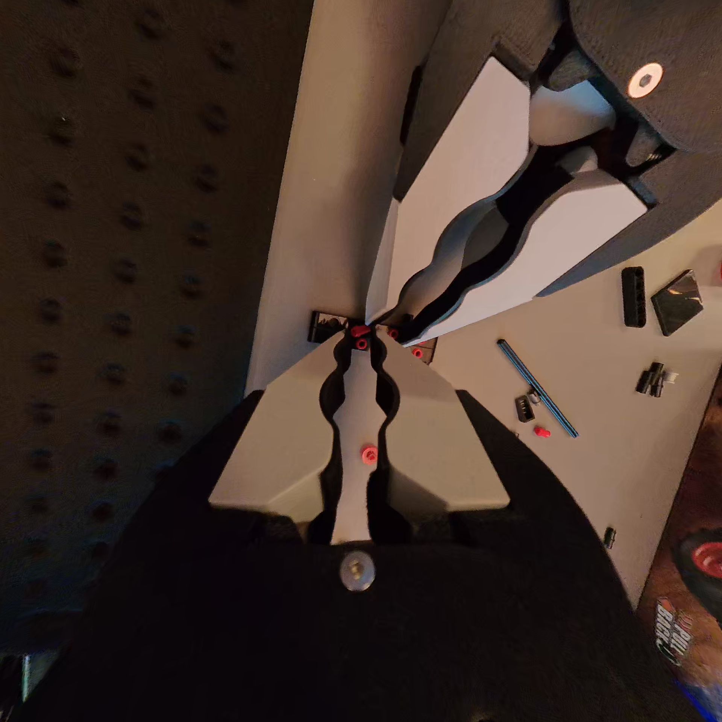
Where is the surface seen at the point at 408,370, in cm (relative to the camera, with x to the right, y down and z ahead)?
(1.6, 0.3, 10.3)

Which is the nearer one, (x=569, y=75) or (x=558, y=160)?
(x=569, y=75)

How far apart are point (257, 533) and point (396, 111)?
183mm

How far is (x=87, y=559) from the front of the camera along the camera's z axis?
14.4 cm

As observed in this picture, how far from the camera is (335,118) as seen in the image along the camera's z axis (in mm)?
143

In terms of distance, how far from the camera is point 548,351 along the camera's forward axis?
19.6 centimetres

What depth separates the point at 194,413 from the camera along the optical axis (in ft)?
0.464

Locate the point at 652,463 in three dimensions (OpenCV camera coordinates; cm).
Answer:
(22.8, 8.0, 23.7)

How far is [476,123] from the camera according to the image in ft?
0.278

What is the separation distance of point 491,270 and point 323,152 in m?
0.098

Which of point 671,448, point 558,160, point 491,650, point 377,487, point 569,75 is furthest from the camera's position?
point 671,448

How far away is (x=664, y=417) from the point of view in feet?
0.751

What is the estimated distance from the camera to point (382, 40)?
14.0cm

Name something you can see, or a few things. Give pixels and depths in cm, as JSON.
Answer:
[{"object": "small red pin", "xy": [359, 330], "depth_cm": 15.6}]

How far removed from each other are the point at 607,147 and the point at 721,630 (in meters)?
0.342

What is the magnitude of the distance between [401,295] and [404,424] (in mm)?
68

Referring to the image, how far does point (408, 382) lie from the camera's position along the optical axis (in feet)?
0.322

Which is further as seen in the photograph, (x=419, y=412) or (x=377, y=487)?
(x=377, y=487)
